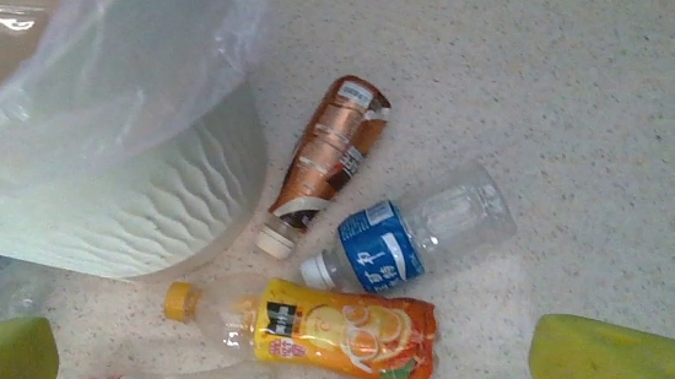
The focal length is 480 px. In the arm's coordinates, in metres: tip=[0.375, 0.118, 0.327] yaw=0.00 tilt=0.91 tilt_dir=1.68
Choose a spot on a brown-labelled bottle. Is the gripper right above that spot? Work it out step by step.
Brown-labelled bottle: at (331, 151)
Where the gripper would land: (342, 377)
Offset right in the picture ~ 0.002 m
Offset up in the picture ~ 0.169 m
Picture right, in the arm's axes = (cos(yaw), sin(yaw)) = (cos(0.00), sin(0.00)) = (1.000, 0.000)
Picture up, in the arm's axes = (-sin(yaw), cos(yaw)) = (0.000, 1.000)
Move = offset right * picture right + offset up * picture up = 0.002 * (1.000, 0.000) + 0.169 * (0.000, 1.000) = (0.002, 0.169) m
New position = tip + move = (0.375, 0.118) + (0.002, 0.169) = (0.377, 0.287) m
Distance to move = sqrt(0.002**2 + 0.169**2) = 0.169 m
Lined up (within 0.02 m)? 0.169 >= 0.02, so no
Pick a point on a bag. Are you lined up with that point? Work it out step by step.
Bag: at (135, 47)
Where the gripper would land: (342, 377)
Offset right in the picture ~ -0.056 m
Offset up in the picture ~ 0.098 m
Picture right, in the arm's axes = (cos(yaw), sin(yaw)) = (cos(0.00), sin(0.00)) = (1.000, 0.000)
Picture up, in the arm's axes = (-sin(yaw), cos(yaw)) = (0.000, 1.000)
Move = offset right * picture right + offset up * picture up = -0.056 * (1.000, 0.000) + 0.098 * (0.000, 1.000) = (-0.056, 0.098) m
New position = tip + move = (0.375, 0.118) + (-0.056, 0.098) = (0.319, 0.216) m
Distance to move = sqrt((-0.056)**2 + 0.098**2) = 0.113 m
Lined up (within 0.02 m)? 0.113 >= 0.02, so no
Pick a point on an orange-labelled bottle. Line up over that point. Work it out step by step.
Orange-labelled bottle: at (343, 329)
Where the gripper would land: (342, 377)
Offset right in the picture ~ 0.003 m
Offset up in the picture ~ 0.030 m
Picture right, in the arm's axes = (cos(yaw), sin(yaw)) = (cos(0.00), sin(0.00)) = (1.000, 0.000)
Picture up, in the arm's axes = (-sin(yaw), cos(yaw)) = (0.000, 1.000)
Move = offset right * picture right + offset up * picture up = 0.003 * (1.000, 0.000) + 0.030 * (0.000, 1.000) = (0.003, 0.030) m
New position = tip + move = (0.375, 0.118) + (0.003, 0.030) = (0.378, 0.148) m
Distance to move = sqrt(0.003**2 + 0.030**2) = 0.030 m
Lined up already (within 0.02 m)? 0.030 >= 0.02, so no
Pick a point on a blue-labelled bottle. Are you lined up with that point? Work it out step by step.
Blue-labelled bottle: at (388, 245)
Where the gripper would land: (342, 377)
Offset right in the picture ~ 0.039 m
Offset up in the picture ~ 0.087 m
Picture right, in the arm's axes = (cos(yaw), sin(yaw)) = (cos(0.00), sin(0.00)) = (1.000, 0.000)
Picture up, in the arm's axes = (-sin(yaw), cos(yaw)) = (0.000, 1.000)
Move = offset right * picture right + offset up * picture up = 0.039 * (1.000, 0.000) + 0.087 * (0.000, 1.000) = (0.039, 0.087) m
New position = tip + move = (0.375, 0.118) + (0.039, 0.087) = (0.414, 0.205) m
Distance to move = sqrt(0.039**2 + 0.087**2) = 0.095 m
Lined up (within 0.02 m)? 0.095 >= 0.02, so no
